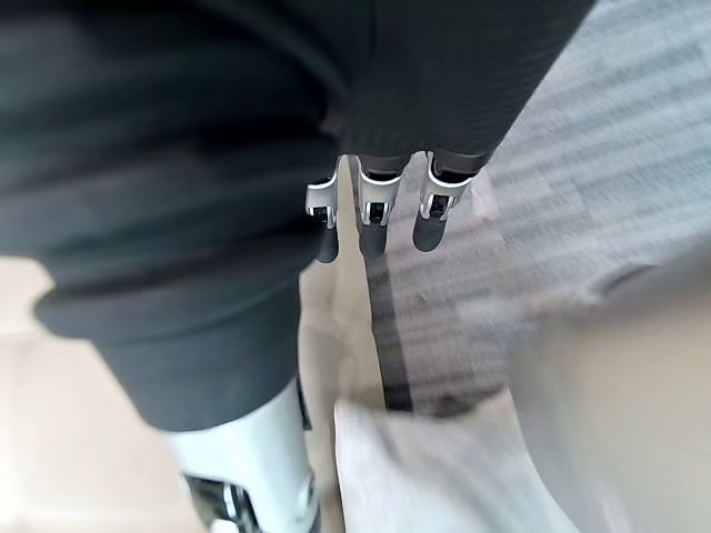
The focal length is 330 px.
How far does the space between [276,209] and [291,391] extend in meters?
0.045

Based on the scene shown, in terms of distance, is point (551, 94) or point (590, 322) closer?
point (590, 322)

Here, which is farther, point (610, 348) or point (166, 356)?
point (610, 348)

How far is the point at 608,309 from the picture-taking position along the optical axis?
0.103 metres

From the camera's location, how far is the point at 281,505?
0.278ft

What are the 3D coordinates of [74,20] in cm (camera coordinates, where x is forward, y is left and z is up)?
(3.4, 2.8, 2.7)

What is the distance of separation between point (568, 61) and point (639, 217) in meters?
0.293

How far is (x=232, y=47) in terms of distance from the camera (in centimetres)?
4.3

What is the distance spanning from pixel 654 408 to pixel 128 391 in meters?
0.125

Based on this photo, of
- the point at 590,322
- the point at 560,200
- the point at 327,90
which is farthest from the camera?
the point at 560,200

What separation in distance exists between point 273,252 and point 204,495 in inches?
2.45

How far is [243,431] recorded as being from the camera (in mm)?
73

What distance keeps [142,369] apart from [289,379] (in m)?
0.030

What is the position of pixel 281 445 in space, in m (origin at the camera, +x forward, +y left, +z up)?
(0.080, 0.016, -0.040)

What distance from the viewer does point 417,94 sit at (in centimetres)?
6.8

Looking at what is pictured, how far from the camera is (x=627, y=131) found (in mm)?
498

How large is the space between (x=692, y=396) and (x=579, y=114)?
1.993ft

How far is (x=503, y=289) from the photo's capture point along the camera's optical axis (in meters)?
0.511

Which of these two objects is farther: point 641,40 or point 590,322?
point 641,40

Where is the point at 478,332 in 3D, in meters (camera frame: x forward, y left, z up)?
(0.511, -0.200, -0.080)

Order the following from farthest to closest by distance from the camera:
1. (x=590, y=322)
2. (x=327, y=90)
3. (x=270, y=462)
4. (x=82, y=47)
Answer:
(x=590, y=322)
(x=270, y=462)
(x=327, y=90)
(x=82, y=47)

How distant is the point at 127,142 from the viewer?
0.042 metres

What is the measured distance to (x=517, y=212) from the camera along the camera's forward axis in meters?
0.530
